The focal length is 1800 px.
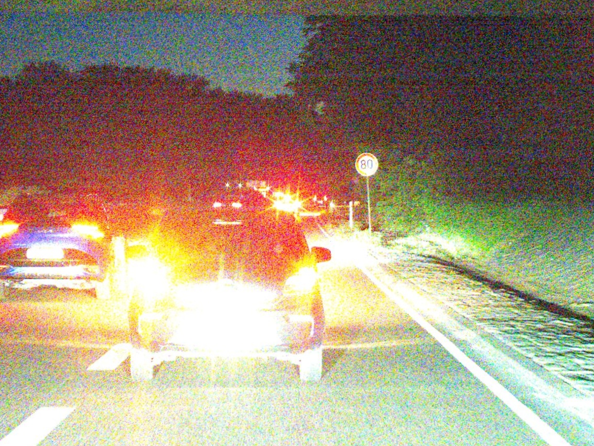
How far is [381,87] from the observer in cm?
7461

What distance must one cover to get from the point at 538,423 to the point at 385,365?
14.6 ft

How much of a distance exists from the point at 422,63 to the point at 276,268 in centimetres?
5925

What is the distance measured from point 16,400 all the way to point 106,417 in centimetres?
137

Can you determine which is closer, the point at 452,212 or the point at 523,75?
the point at 452,212

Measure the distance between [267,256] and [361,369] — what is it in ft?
9.97

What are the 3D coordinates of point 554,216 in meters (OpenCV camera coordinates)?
(7.32, -0.19, 51.00)

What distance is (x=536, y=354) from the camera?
17.4m

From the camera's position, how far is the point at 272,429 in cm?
1226

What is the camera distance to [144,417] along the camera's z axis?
1289 cm

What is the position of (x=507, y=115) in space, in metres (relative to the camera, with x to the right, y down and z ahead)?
(8.21, -4.17, 70.27)

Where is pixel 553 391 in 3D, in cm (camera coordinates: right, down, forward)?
(208, 136, 1461)

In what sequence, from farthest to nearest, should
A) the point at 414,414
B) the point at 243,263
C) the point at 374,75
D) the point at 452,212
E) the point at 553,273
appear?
the point at 374,75 > the point at 452,212 > the point at 553,273 > the point at 243,263 > the point at 414,414

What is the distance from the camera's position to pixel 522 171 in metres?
54.4

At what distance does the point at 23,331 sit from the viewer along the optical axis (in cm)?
2122

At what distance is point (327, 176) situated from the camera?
58511mm

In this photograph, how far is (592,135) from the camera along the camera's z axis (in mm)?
53392

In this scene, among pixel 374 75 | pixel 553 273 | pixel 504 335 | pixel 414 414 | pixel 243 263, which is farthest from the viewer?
pixel 374 75

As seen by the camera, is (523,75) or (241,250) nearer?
(241,250)

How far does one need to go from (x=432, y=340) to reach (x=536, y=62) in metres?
50.9

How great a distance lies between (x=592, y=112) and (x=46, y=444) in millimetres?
43050

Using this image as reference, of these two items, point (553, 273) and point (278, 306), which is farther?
point (553, 273)

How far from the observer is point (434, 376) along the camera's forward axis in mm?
16103
